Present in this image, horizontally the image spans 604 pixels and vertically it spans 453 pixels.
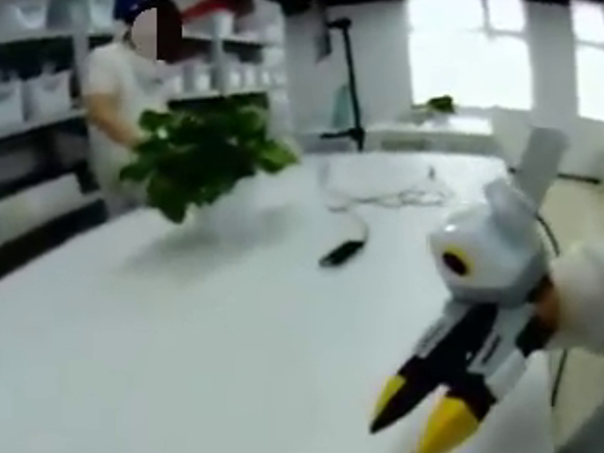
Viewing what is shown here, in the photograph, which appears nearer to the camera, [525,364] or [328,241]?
[525,364]

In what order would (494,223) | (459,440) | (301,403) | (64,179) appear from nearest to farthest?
(459,440)
(494,223)
(301,403)
(64,179)

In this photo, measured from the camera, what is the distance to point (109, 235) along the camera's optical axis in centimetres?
108.7

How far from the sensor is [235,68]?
3786 mm

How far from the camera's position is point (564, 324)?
0.880 feet

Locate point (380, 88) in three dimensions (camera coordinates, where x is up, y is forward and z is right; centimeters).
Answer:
(186.2, 522.3, 101.9)

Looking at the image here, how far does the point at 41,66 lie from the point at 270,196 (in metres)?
2.274

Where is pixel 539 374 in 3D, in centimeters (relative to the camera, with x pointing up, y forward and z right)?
(-14.1, 36.7, 25.4)

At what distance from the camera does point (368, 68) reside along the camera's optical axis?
205.24 inches

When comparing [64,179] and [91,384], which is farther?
[64,179]

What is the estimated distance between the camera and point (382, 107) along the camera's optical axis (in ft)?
17.341

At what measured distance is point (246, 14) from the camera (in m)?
4.070

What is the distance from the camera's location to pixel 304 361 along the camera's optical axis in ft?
1.436

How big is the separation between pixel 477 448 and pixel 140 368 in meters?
0.382

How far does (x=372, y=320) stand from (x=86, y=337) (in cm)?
41.1

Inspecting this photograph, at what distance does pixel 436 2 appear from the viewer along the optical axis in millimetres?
4648

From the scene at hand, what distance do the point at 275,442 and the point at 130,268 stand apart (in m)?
0.587

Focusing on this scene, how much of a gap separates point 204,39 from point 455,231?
11.868 ft

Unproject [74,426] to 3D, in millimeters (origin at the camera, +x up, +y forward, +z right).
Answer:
(-200, 353, -243)

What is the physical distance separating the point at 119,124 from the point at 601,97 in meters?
5.353

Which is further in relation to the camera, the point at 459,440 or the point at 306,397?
the point at 306,397

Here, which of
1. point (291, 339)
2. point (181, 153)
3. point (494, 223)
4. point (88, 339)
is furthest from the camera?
point (181, 153)

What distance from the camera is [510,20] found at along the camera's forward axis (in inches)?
170.86
